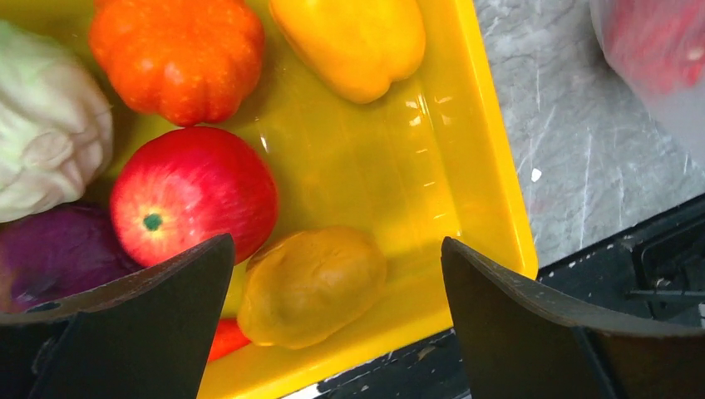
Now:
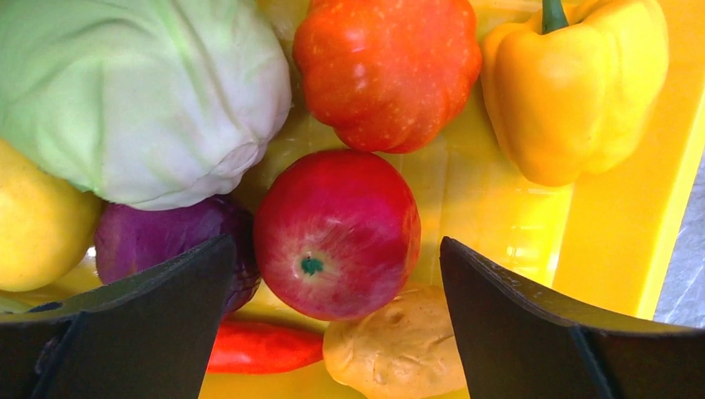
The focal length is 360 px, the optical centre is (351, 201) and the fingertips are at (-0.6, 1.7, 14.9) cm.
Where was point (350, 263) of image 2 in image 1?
[181, 207]
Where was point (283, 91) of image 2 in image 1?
[85, 91]
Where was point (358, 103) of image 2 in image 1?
[144, 77]
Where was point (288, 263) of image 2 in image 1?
[135, 228]
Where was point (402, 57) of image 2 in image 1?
[166, 30]
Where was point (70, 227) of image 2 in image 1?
out of view
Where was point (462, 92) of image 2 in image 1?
[241, 44]
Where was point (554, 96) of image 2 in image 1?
[310, 19]
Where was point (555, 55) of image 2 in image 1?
out of view
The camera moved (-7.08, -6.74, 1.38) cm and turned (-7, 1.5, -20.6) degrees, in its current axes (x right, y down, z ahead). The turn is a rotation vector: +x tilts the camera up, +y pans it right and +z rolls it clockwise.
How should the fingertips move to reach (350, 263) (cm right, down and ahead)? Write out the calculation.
Match in image 1: (181, 207)
Lens distortion: small
With the camera's turn undone = (181, 207) rotated by (7, -1.5, 20.6) degrees = (184, 100)
Parallax in x = 184 - 350 = -166 px
Pixels from centre = 184 - 351 = -167 px
Depth = (focal length * move right - pixels from centre * move ahead) / parallax = (360 * (-7.08) - (-167) * 1.38) / (-166) = (-2548.8 - (-230.46)) / (-166) = -2318.34 / (-166) = 14.0 cm
Right of the camera = (x - centre x) * depth / focal length = (350 - 351) * 14.0 / 360 = 0.0 cm
Down from the camera = (y - centre y) * depth / focal length = (263 - 201) * 14.0 / 360 = 2.4 cm
From the fingertips = (right, down, depth) - fingertips = (0.0, 2.4, 14.0) - (-0.6, 1.7, 14.9) = (0.6, 0.7, -0.9) cm
Between the fingers? yes
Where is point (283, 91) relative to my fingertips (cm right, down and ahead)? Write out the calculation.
Match in image 1: (85, 91)
Lens distortion: small
With the camera's turn undone = (85, 91) rotated by (7, -1.5, 20.6) degrees = (122, -59)
Parallax in x = 122 - 283 = -161 px
Pixels from centre = 122 - 351 = -229 px
Depth = (focal length * move right - pixels from centre * move ahead) / parallax = (360 * (-7.08) - (-229) * 1.38) / (-161) = (-2548.8 - (-316.02)) / (-161) = -2232.78 / (-161) = 13.9 cm
Right of the camera = (x - centre x) * depth / focal length = (283 - 351) * 13.9 / 360 = -2.6 cm
Down from the camera = (y - centre y) * depth / focal length = (91 - 201) * 13.9 / 360 = -4.2 cm
From the fingertips = (right, down, depth) - fingertips = (-2.6, -4.2, 13.9) - (-0.6, 1.7, 14.9) = (-2.0, -5.9, -1.0) cm
Between the fingers? no
